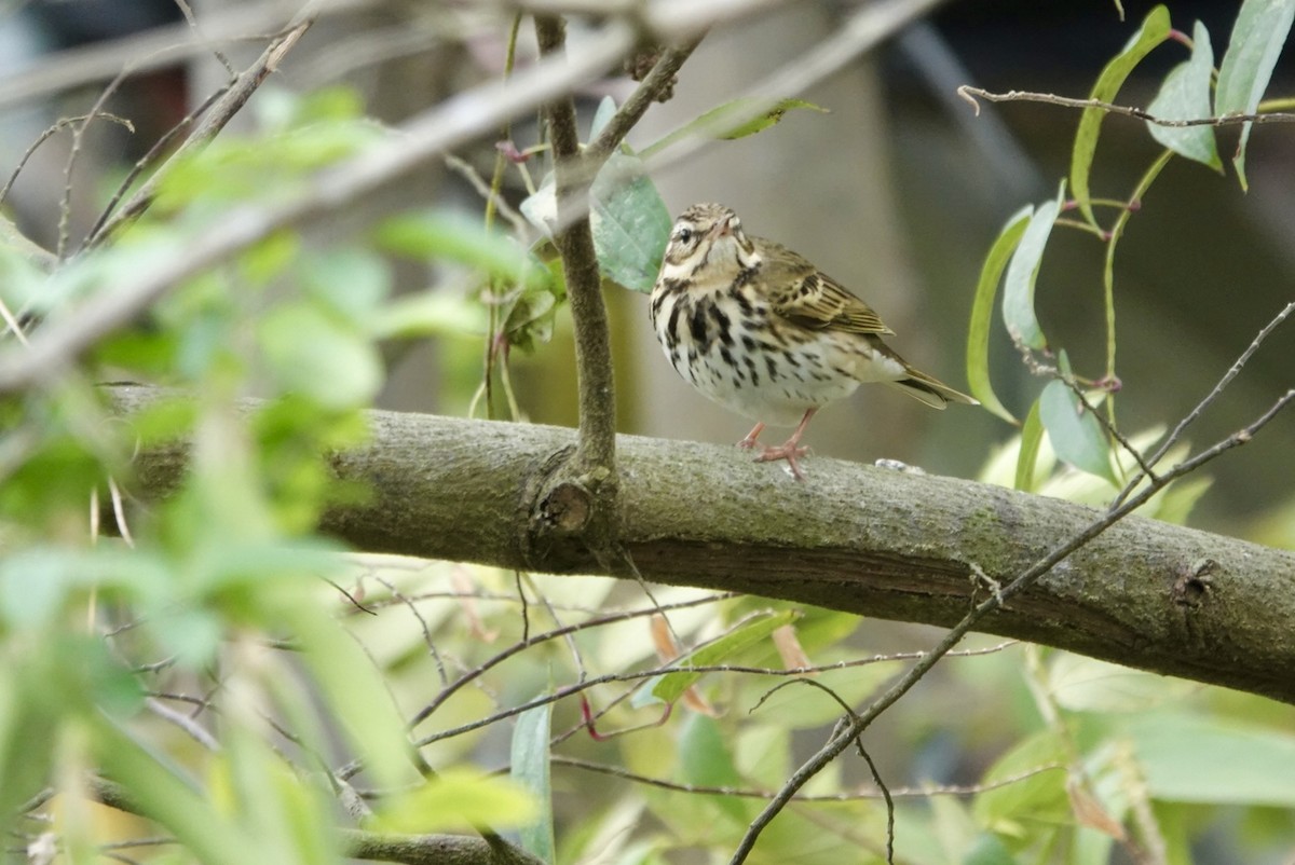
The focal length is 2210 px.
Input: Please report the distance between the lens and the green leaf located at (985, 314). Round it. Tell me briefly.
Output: Maybe 37 in.
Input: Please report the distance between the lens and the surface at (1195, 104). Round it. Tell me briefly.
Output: Maybe 35 in.
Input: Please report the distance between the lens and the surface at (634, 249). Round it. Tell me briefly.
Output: Maybe 36 in.
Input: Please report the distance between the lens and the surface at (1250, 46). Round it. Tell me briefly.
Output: Maybe 34 in.
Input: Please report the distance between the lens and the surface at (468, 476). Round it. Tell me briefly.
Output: Maybe 32 in.
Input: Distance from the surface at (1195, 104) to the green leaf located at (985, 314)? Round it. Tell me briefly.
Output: It's about 5 in.
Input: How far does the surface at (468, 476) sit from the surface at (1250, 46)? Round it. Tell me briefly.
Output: Estimated: 14 in.
